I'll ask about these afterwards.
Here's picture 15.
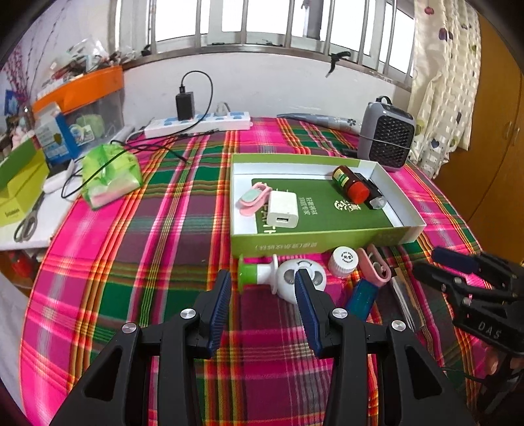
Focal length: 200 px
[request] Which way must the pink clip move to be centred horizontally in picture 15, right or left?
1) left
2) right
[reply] 1)
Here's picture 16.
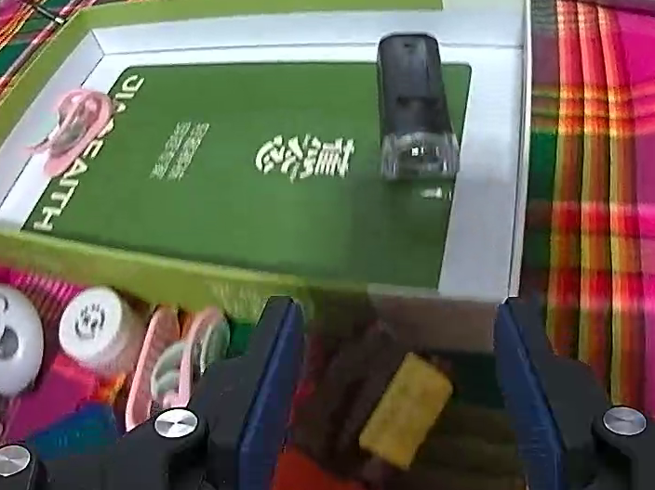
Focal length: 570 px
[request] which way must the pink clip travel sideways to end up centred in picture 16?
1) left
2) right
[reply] 2)
